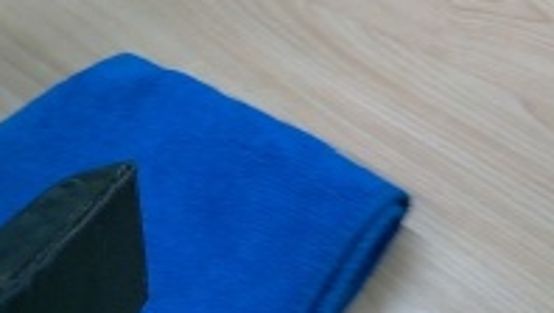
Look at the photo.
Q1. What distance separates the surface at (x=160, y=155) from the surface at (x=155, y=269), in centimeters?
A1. I'd say 4.3 centimeters.

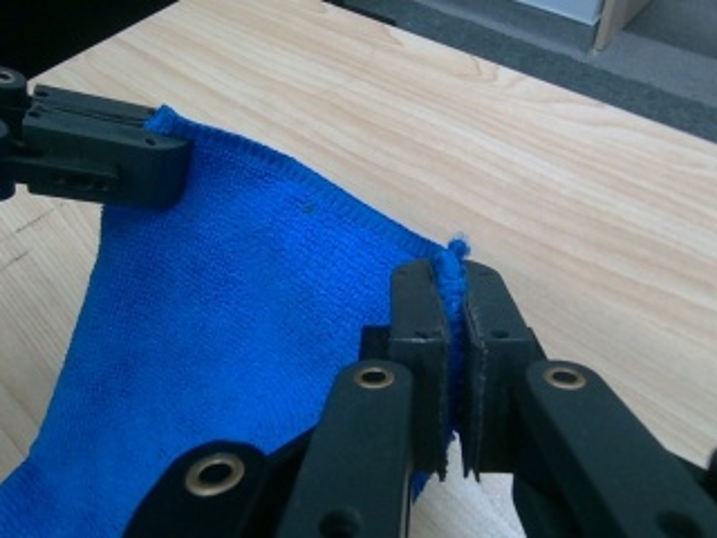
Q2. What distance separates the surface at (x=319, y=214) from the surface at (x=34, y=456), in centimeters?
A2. I'd say 15.7 centimeters.

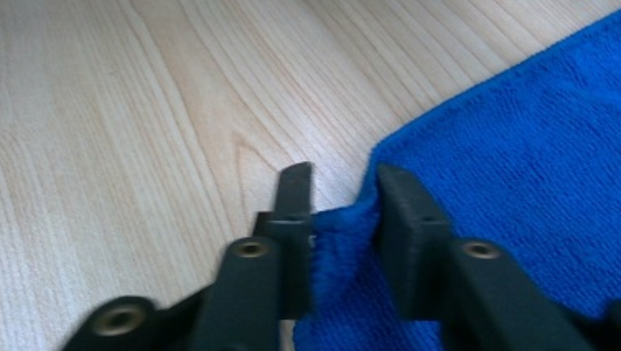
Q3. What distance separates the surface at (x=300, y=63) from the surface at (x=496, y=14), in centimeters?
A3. I'd say 9.2 centimeters.

